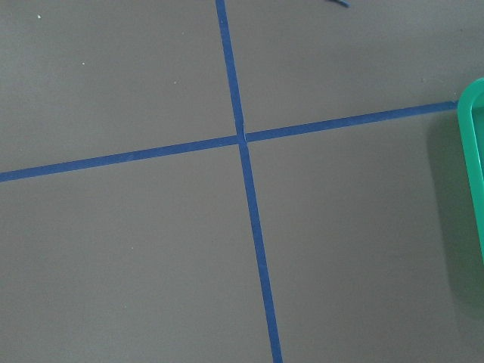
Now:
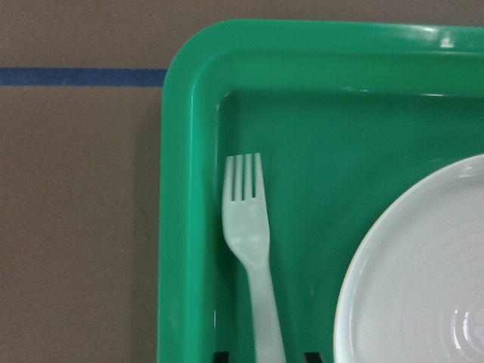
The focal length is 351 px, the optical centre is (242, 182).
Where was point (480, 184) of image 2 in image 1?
out of view
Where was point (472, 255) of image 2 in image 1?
out of view
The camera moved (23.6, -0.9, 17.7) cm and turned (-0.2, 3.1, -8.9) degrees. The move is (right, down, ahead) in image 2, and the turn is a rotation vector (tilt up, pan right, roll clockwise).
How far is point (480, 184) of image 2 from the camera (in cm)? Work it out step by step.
Same point in image 1: out of view, so can't triangulate
Depth by eye ≈ 20.0 cm
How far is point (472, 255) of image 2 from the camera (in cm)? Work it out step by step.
Same point in image 1: out of view, so can't triangulate
Depth by eye ≈ 21.0 cm
